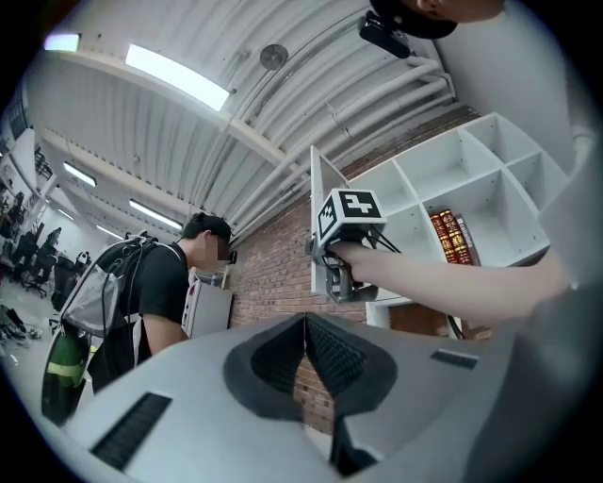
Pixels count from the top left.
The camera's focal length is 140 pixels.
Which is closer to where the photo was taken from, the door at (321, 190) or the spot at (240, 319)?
Pretty sure it's the door at (321, 190).
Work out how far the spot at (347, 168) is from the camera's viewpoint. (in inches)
Close to 50.9in.
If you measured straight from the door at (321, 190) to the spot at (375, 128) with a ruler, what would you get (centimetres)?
About 106.7cm, straight-line.
